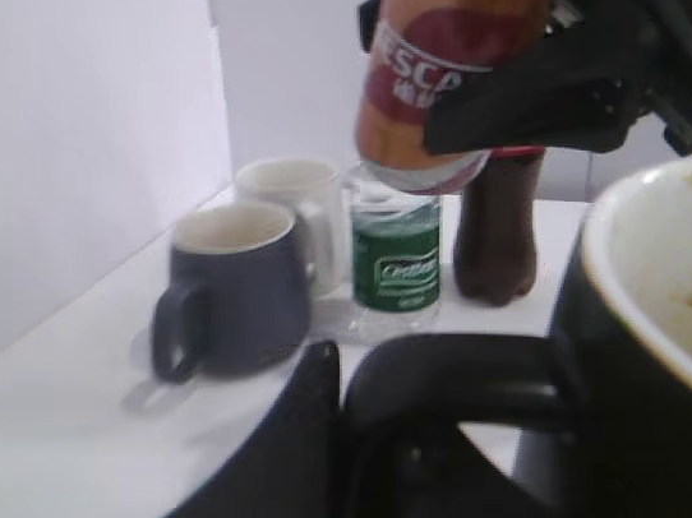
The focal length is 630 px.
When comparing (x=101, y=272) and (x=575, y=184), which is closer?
(x=101, y=272)

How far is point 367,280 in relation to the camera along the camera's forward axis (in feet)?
1.323

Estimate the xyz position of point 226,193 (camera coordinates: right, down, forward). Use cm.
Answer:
(-13.7, -7.6, 71.8)

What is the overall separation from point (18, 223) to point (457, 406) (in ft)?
1.423

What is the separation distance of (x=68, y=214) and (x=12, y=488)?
22.9 cm

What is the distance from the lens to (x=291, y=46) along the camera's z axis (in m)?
0.673

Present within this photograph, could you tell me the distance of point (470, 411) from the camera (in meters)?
0.085

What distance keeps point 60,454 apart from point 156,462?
53mm

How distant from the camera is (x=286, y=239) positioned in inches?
15.15

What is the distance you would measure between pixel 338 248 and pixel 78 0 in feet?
0.923

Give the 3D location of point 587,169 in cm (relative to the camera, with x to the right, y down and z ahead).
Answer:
(25.1, -9.4, 65.3)

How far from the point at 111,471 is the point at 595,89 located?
0.942ft

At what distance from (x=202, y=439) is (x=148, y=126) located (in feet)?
1.111

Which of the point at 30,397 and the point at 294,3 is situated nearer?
the point at 30,397

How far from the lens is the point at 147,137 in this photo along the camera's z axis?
580 millimetres

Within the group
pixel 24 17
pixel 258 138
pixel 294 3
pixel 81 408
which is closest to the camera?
pixel 81 408

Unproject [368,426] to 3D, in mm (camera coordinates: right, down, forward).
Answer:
(3, 23, 87)

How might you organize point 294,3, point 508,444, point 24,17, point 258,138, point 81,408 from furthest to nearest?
point 258,138, point 294,3, point 24,17, point 81,408, point 508,444

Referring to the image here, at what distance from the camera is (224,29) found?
681mm

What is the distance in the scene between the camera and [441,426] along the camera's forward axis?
86 mm

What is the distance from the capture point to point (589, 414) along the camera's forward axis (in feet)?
0.274

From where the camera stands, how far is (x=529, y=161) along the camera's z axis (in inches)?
16.70

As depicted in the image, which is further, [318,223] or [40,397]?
[318,223]
